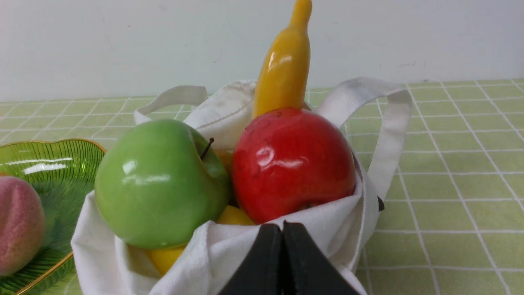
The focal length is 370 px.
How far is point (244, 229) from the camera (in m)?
0.220
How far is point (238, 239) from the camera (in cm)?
20.8
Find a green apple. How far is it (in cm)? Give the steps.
Pixel: (164, 189)
Opposite edges: (108, 226), (208, 146)
Apparent size = sqrt((208 - 108)^2 + (226 - 146)^2) = 128 px
Real size: about 7.6 cm
Distance from the camera = focal length * real size / apparent size = 370 * 7.6 / 128 = 22.0 cm
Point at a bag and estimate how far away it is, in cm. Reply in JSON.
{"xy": [117, 271], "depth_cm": 22.5}
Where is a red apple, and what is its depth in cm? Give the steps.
Pixel: (293, 165)
Opposite edges: (232, 178), (346, 142)
Apparent size = sqrt((346 - 232)^2 + (178 - 142)^2) = 120 px
Real size: about 7.3 cm
Distance from the camera = focal length * real size / apparent size = 370 * 7.3 / 120 = 22.5 cm
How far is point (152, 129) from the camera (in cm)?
21.9
